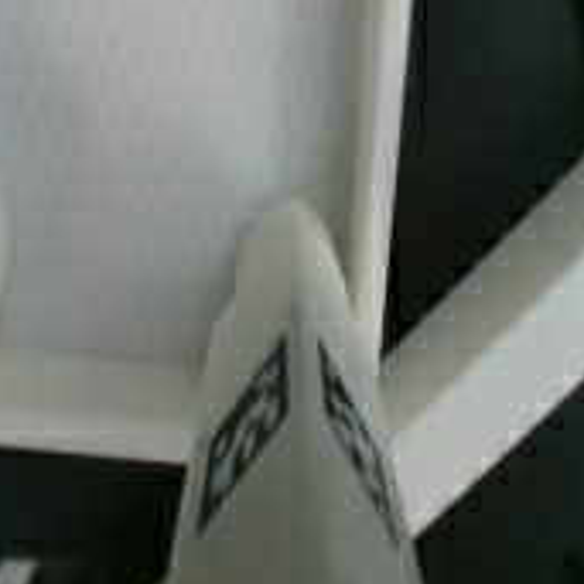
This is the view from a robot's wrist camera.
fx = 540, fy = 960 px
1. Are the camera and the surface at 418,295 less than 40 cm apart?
yes
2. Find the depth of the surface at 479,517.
20.2 cm
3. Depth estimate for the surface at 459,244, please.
18.2 cm
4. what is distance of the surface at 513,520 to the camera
20.3 cm
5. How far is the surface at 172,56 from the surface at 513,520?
15.4 cm
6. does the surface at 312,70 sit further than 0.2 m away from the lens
no
